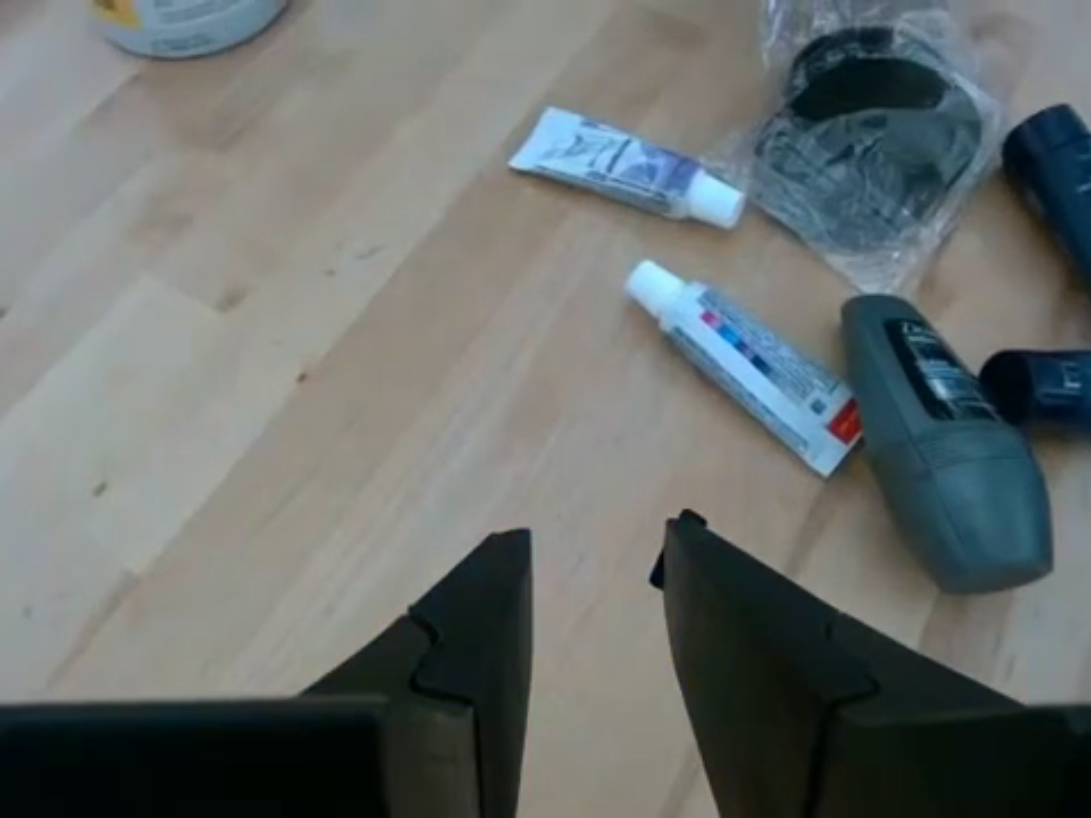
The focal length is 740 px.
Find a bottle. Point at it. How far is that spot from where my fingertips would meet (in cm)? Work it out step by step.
Where the fingertips would meet: pixel (592, 545), depth ≈ 11.0 cm
Bottle: pixel (953, 444), depth ≈ 21.0 cm
Ahead = object depth − fingertip depth = 21.0 − 11.0 = 10.0 cm
Right of the fingertips ≈ 11.3 cm
Down from the fingertips ≈ -1.1 cm
Distance = √(ahead² + right² + down²) = √(10.0² + 11.3² + (-1.1)²) = 15.1 cm
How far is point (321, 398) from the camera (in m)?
0.271
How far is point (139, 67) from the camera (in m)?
0.367
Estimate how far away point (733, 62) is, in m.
0.354
